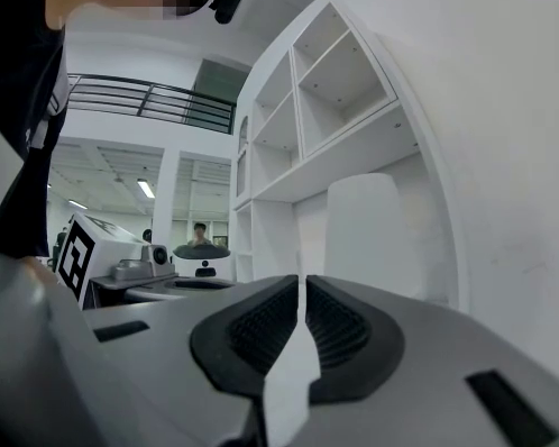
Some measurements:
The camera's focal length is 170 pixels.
Query: need distance the spot at pixel (214, 224) to the spot at pixel (354, 212)
Measure in inches. Answer in a sentence.
Result: As the crow flies, the spot at pixel (214, 224) to the spot at pixel (354, 212) is 250 inches.
Query: How far away does the spot at pixel (354, 212) sit from the point where this was shot? Measure in inches. Answer in a sentence.
Result: The distance between the camera and the spot at pixel (354, 212) comes out to 8 inches.
Query: Which is at less depth: the spot at pixel (199, 184) or the spot at pixel (336, 173)? Answer in a sentence.
Result: In the depth comparison of the spot at pixel (199, 184) and the spot at pixel (336, 173), the closer one is the spot at pixel (336, 173).
